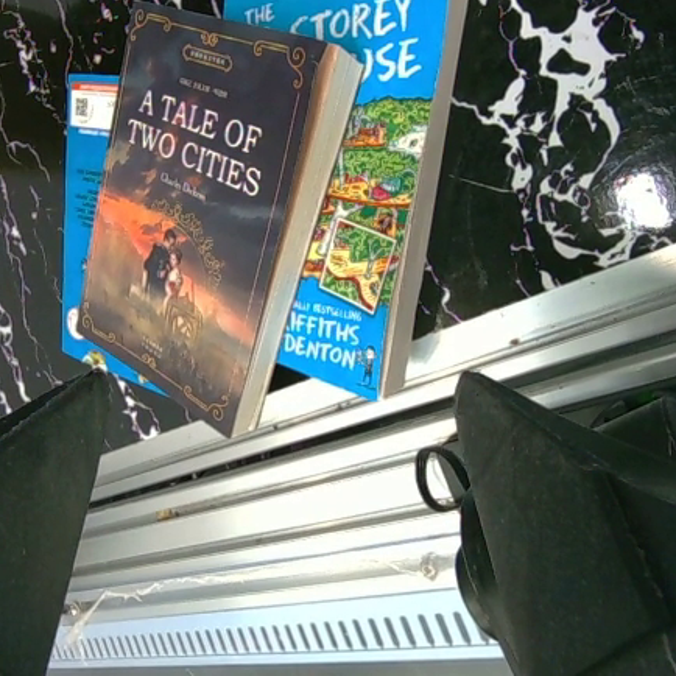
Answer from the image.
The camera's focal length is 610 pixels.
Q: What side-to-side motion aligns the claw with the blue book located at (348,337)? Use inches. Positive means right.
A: 1.3
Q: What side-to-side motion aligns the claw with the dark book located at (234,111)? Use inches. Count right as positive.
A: -0.9
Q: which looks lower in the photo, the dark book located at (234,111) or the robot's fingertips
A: the robot's fingertips
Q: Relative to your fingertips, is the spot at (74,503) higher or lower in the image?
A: lower
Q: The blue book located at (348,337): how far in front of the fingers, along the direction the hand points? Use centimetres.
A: 10.8
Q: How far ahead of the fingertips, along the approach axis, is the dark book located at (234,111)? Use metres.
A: 0.190
